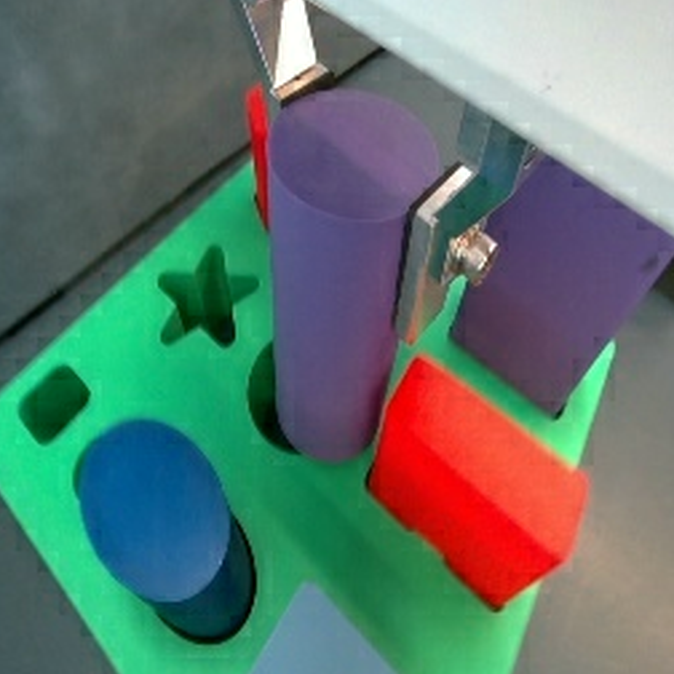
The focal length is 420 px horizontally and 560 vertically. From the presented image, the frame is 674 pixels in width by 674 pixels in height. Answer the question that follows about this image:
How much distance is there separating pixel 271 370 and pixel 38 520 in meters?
0.110

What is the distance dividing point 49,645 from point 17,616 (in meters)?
0.021

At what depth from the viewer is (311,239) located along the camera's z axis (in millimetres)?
119

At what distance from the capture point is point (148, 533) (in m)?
0.117

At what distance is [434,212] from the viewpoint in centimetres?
11.3

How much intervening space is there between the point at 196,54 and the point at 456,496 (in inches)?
12.68

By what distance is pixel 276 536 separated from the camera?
0.556 feet

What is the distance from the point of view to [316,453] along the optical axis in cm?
17.6

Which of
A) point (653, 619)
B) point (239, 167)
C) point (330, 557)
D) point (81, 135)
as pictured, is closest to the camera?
point (330, 557)

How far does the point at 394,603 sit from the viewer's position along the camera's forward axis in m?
0.160

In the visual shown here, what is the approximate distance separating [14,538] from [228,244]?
0.160 metres

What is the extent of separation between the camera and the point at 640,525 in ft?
0.755

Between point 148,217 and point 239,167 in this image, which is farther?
point 239,167

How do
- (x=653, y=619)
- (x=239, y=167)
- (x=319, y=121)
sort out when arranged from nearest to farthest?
(x=319, y=121), (x=653, y=619), (x=239, y=167)

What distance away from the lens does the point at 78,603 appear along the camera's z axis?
0.509 feet

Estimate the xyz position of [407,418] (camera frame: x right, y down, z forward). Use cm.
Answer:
(2.4, 2.0, 14.0)

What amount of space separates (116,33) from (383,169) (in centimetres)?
27.4

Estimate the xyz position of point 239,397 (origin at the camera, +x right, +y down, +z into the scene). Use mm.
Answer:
(-46, 21, 198)

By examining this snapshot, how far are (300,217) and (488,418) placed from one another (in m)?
0.080

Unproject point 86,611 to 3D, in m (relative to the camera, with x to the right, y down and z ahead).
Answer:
(-0.094, 0.078, 0.154)

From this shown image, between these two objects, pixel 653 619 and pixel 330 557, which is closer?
pixel 330 557

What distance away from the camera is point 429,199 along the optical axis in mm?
117

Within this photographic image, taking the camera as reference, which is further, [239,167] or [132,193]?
[239,167]
